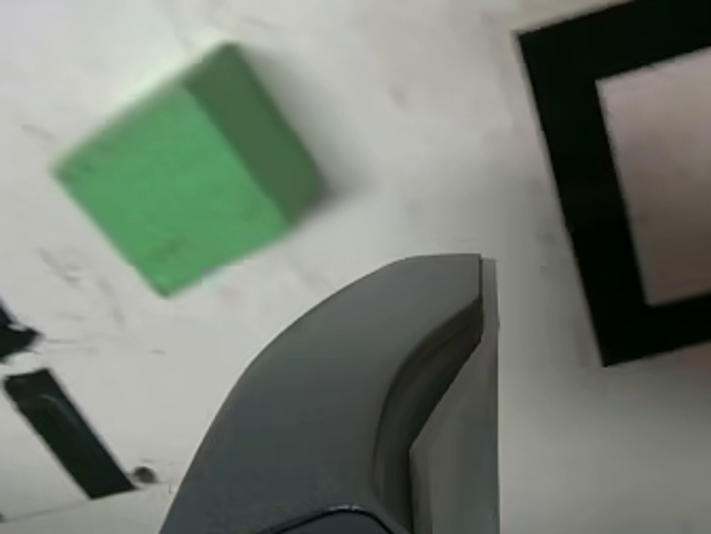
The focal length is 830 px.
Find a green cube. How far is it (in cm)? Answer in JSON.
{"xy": [199, 176], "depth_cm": 18.8}
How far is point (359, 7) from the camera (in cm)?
20.5
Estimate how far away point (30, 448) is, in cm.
28.4
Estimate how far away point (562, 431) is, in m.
0.281
